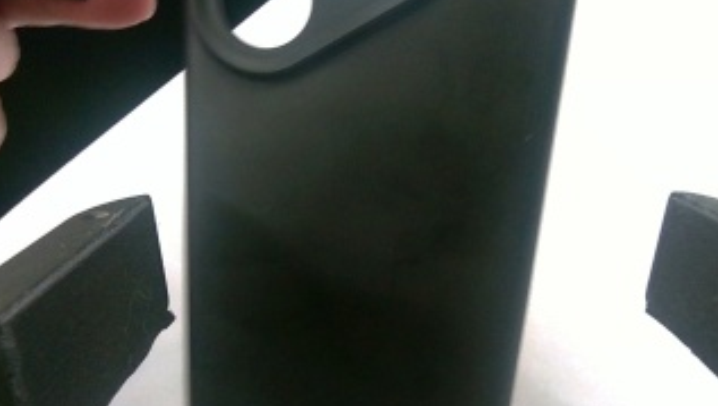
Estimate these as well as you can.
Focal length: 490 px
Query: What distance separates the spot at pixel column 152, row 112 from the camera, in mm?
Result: Looks like 393 mm.
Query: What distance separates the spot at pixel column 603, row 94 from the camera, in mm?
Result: Looks like 228 mm.
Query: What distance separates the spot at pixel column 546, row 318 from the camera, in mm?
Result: Looks like 171 mm.
